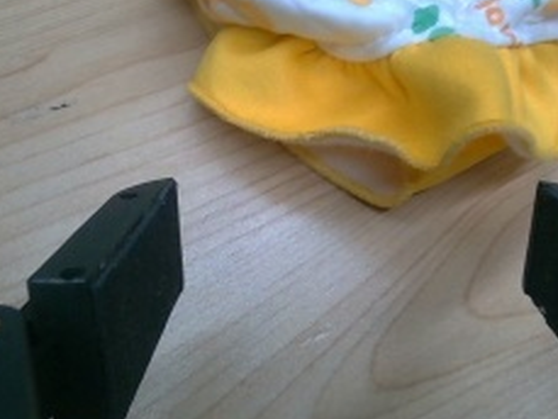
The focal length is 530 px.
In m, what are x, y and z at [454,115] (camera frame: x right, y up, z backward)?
(0.037, 0.020, -0.109)

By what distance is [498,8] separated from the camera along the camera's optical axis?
13.6 cm

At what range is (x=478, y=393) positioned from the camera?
118 mm

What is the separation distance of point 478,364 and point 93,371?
88 millimetres

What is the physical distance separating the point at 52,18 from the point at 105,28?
0.058 feet

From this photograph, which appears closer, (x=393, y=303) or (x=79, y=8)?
(x=393, y=303)

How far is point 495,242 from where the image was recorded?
0.444 ft

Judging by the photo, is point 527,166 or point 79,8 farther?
point 79,8

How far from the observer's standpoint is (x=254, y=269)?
13.0 centimetres

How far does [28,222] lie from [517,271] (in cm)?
12.3

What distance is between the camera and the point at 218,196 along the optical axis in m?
0.139

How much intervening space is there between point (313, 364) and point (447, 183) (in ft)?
0.201

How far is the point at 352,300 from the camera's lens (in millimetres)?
127

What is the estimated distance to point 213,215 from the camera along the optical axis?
5.37 inches

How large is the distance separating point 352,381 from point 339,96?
7.2 cm

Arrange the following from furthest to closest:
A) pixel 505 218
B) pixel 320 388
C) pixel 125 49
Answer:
pixel 125 49 → pixel 505 218 → pixel 320 388

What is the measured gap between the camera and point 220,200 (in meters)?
0.139

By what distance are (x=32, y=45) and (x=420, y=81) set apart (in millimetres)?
118

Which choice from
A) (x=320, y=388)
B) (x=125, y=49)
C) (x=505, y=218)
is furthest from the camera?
(x=125, y=49)

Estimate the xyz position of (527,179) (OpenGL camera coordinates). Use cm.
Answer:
(7.0, 0.9, -14.5)

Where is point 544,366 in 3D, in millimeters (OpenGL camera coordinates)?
(62, -36, -121)

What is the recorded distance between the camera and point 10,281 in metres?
0.127

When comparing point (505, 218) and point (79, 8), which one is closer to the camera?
point (505, 218)
